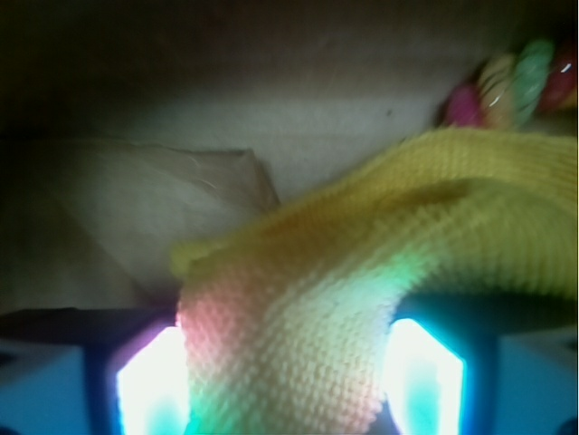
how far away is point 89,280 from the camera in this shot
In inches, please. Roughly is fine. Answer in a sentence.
In camera coordinates, point 89,280 has a depth of 4 in.
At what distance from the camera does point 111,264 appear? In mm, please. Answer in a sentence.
From the lens, point 111,264 is about 90 mm away.
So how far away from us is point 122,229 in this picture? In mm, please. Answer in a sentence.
The distance from the camera to point 122,229 is 89 mm.
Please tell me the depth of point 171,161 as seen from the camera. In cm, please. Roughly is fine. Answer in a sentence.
The range from the camera to point 171,161 is 9 cm.
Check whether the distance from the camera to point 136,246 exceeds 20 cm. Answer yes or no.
No
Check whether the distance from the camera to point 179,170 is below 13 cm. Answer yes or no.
Yes
